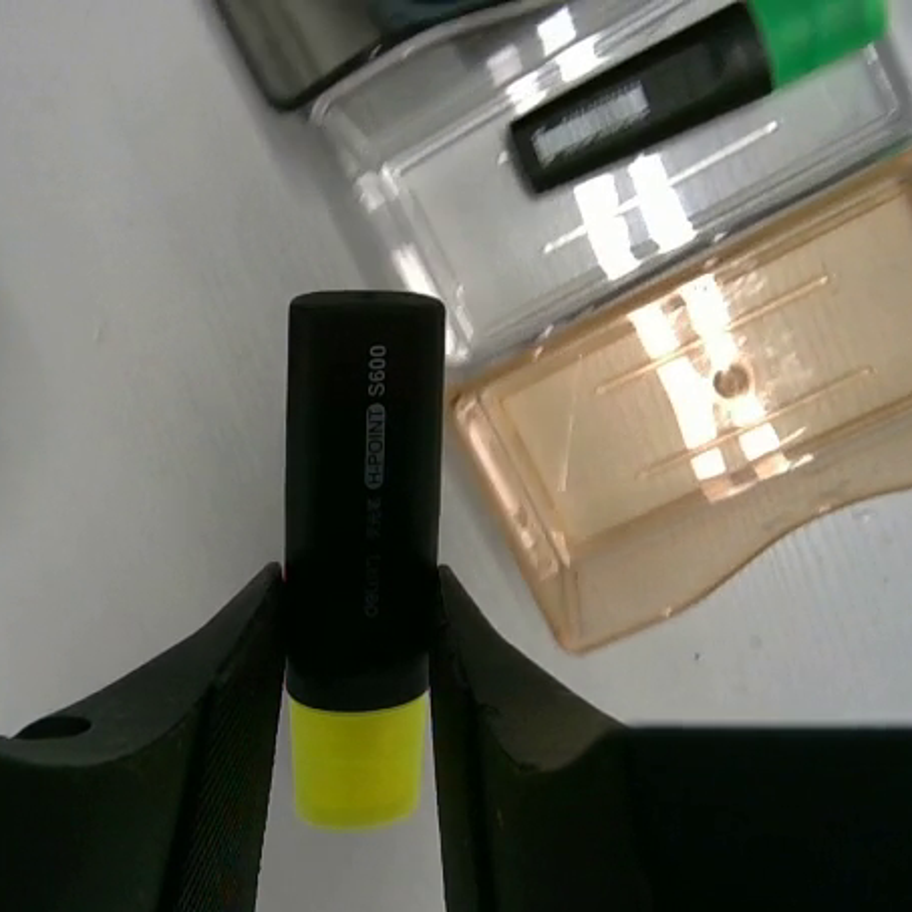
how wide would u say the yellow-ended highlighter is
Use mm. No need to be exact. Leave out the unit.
25
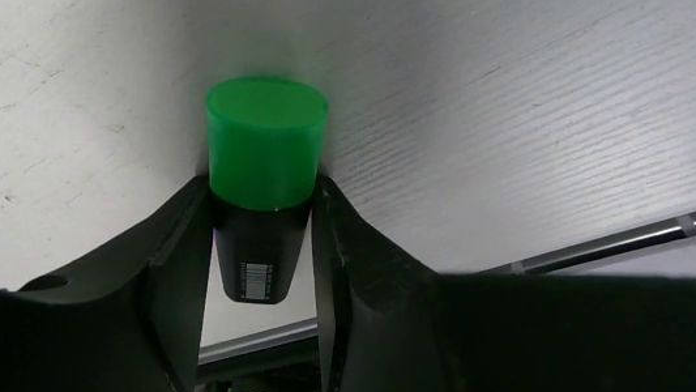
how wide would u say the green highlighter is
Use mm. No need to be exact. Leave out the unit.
25
